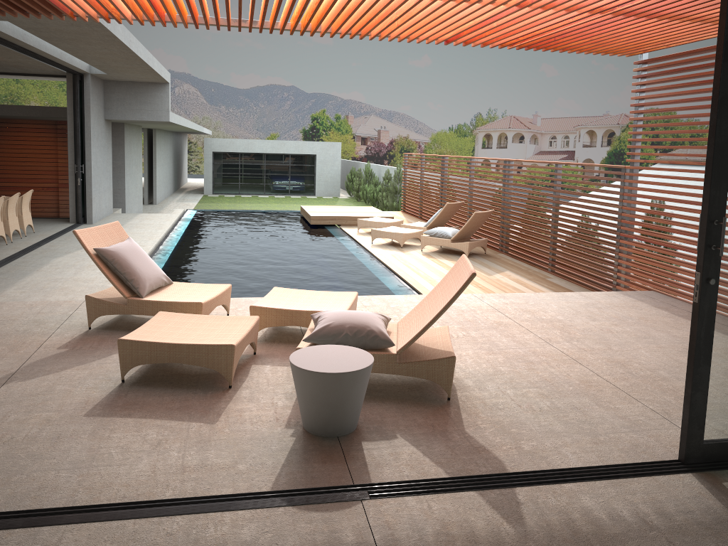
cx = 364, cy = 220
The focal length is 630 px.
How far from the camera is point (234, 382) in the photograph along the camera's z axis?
4166 millimetres

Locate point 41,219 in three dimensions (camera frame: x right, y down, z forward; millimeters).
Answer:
(-7312, -21, 14249)

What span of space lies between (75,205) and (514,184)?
938 cm

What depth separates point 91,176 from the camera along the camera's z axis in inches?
542

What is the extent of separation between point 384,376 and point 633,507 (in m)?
1.90

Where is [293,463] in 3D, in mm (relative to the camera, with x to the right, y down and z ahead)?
(-348, 1210, 3121)

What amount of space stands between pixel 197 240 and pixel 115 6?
684 cm

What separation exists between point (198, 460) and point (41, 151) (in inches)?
668

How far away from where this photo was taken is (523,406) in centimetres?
392

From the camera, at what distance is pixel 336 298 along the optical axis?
5402mm

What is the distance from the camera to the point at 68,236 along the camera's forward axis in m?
12.1

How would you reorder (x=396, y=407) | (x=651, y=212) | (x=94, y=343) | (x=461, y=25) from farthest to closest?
(x=651, y=212), (x=461, y=25), (x=94, y=343), (x=396, y=407)

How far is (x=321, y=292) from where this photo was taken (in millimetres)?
5576

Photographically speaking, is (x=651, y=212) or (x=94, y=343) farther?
(x=651, y=212)

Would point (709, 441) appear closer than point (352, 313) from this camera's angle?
Yes

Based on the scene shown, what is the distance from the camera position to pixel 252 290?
8.10 m

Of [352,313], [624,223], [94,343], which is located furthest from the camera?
[624,223]

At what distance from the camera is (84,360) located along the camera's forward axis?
4.48 metres

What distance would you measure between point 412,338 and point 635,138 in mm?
5224

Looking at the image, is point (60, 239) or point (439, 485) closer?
point (439, 485)

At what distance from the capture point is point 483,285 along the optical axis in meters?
8.81

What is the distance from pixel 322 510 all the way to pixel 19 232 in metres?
10.6

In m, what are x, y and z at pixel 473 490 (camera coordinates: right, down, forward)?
(0.50, 1.24, 2.89)
